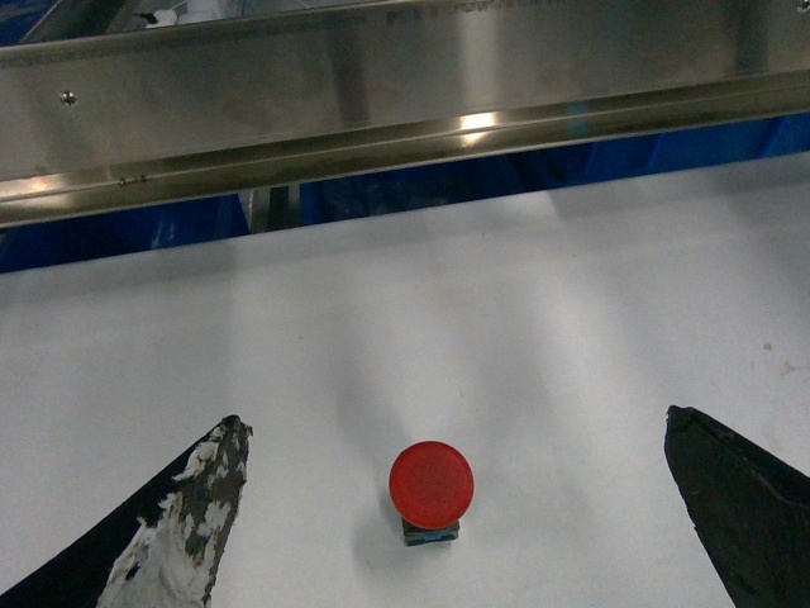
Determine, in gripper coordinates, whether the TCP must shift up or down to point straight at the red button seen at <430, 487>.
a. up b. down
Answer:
b
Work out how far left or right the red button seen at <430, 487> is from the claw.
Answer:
Left: 0.003 m
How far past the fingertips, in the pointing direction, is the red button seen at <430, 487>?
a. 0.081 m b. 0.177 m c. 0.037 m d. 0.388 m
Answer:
a
